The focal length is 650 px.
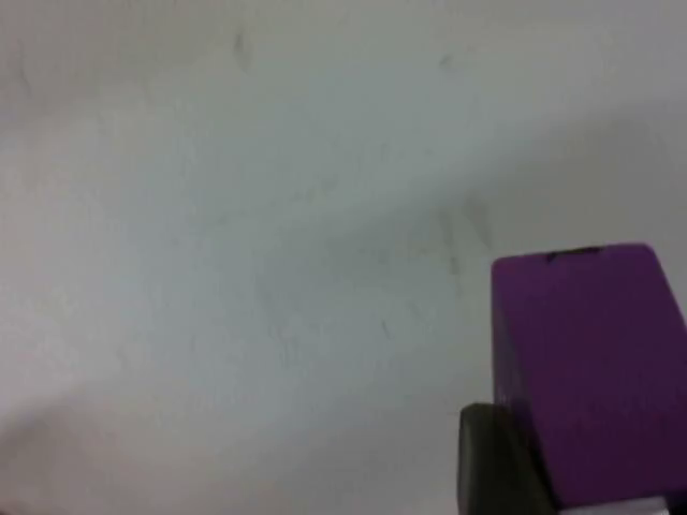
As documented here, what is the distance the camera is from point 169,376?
22.1 cm

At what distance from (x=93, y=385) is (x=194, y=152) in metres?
0.084

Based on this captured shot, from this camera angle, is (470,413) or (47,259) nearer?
(470,413)

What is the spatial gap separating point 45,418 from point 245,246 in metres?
0.086

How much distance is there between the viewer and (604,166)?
0.737 ft

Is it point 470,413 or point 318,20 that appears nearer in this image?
point 470,413

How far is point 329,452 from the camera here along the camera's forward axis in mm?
238

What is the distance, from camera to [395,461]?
0.243 meters

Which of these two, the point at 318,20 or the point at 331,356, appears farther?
the point at 331,356

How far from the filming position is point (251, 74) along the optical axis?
197 mm

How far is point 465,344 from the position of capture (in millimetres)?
235

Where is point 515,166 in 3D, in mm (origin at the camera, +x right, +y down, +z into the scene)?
(58, -37, 220)

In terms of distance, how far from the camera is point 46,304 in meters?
0.209

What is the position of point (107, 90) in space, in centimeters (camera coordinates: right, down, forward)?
(-6.8, -5.4, 19.2)

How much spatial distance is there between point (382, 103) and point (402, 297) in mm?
66

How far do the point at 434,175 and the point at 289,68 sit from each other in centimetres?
5.8

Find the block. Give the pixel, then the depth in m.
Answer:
(584, 365), 0.099 m

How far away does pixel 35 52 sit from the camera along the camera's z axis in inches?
7.33
